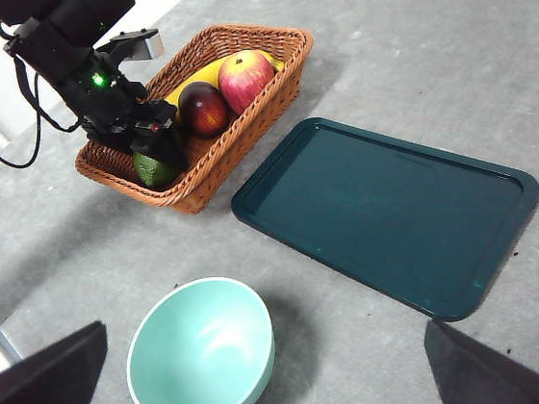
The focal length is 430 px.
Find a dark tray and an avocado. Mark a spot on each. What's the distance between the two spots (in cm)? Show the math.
Dark tray: pixel (383, 213), depth ≈ 41.8 cm
Avocado: pixel (153, 168), depth ≈ 49.2 cm
Difference in the image plane ≈ 24.6 cm
Depth difference = 49.2 − 41.8 = 7.4 cm
Distance = √(difference in the image plane² + depth difference²) = √(24.6² + 7.4²) = 25.7 cm
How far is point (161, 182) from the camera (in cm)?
51.0
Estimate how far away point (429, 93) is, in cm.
50.1
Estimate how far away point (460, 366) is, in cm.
10.2
